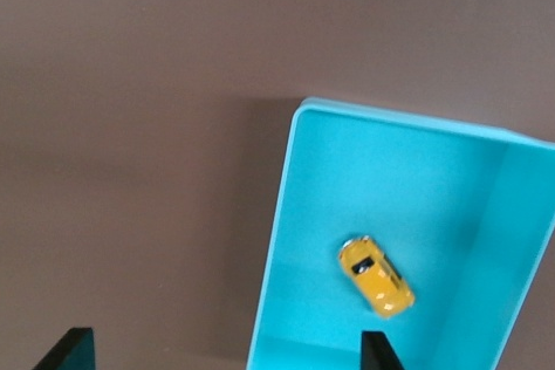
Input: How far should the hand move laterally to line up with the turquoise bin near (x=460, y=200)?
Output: right by 9.2 inches
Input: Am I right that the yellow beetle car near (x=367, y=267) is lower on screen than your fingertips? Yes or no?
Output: no
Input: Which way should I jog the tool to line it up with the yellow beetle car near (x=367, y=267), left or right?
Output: right
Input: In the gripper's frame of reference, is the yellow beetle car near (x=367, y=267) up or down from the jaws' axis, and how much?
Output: down by 3.0 inches
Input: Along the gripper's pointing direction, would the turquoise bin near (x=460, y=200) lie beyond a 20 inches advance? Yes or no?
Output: no
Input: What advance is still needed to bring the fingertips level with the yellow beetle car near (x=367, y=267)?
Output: 12.6 inches
